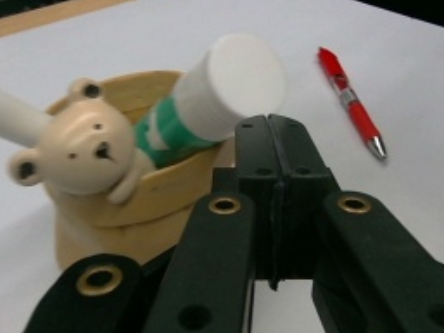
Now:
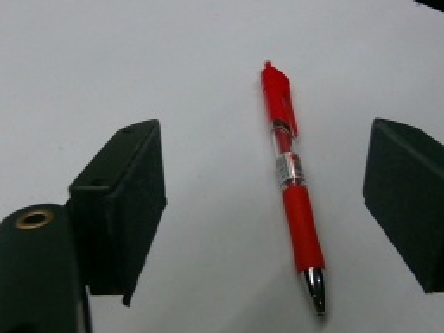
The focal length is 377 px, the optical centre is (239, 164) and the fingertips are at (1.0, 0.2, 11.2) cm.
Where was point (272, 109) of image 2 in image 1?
[330, 70]
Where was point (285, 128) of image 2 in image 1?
[342, 78]
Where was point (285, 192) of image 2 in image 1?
[350, 107]
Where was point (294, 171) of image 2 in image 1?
[353, 97]
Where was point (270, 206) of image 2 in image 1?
[341, 119]
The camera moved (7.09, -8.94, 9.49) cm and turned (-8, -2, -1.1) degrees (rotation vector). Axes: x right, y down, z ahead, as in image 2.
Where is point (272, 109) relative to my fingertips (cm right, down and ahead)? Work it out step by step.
Match in image 1: (330, 70)
Lens distortion: small
With the camera's turn undone = (330, 70) rotated by (8, 2, 1.1) degrees = (351, 13)
Parallax in y = 13 − 109 = -96 px
Pixels from centre = 13 − 164 = -151 px
Depth = (focal length × move down − pixels from centre × move ahead) / parallax = (377 × (-8.94) − (-151) × 9.49) / (-96) = (-3370.38 − (-1432.99)) / (-96) = -1937.39 / (-96) = 20.2 cm
Right of the camera = (x − centre x) × depth / focal length = (272 − 239) × 20.2 / 377 = 1.8 cm
Down from the camera = (y − centre y) × depth / focal length = (109 − 164) × 20.2 / 377 = -2.9 cm
Offset = (right, down, depth) − fingertips = (1.8, -2.9, 20.2) − (1.0, 0.2, 11.2) = (0.8, -3.1, 9.0) cm
Would the fingertips close on that exact spot? no
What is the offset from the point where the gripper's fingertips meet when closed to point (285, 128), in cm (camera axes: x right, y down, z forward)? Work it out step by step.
Match in image 1: (342, 78)
Lens distortion: small
With the camera's turn undone = (342, 78) rotated by (8, 2, 1.1) degrees = (363, 21)
Parallax in y = 21 − 128 = -107 px
Pixels from centre = 21 − 164 = -143 px
Depth = (focal length × move down − pixels from centre × move ahead) / parallax = (377 × (-8.94) − (-143) × 9.49) / (-107) = (-3370.38 − (-1357.07)) / (-107) = -2013.31 / (-107) = 18.8 cm
Right of the camera = (x − centre x) × depth / focal length = (285 − 239) × 18.8 / 377 = 2.3 cm
Down from the camera = (y − centre y) × depth / focal length = (128 − 164) × 18.8 / 377 = -1.8 cm
Offset = (right, down, depth) − fingertips = (2.3, -1.8, 18.8) − (1.0, 0.2, 11.2) = (1.3, -2.0, 7.6) cm
Would the fingertips close on that exact spot? no
